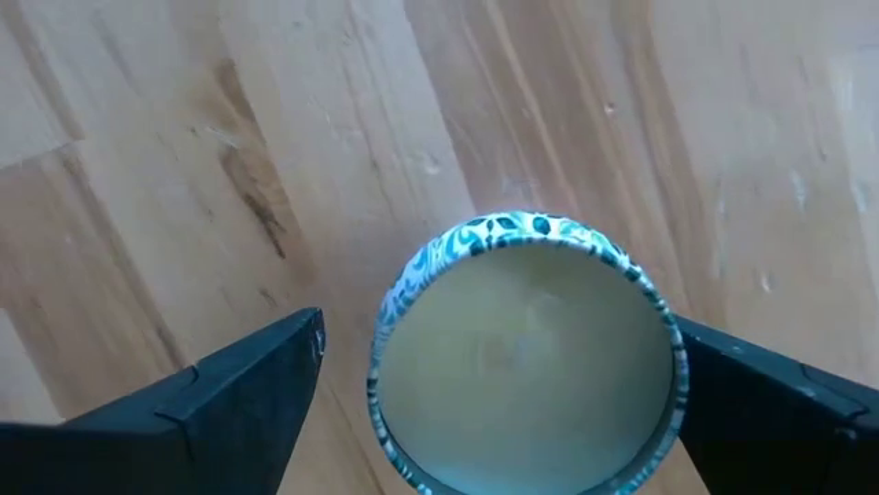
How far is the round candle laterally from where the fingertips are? Right: 0.7 cm
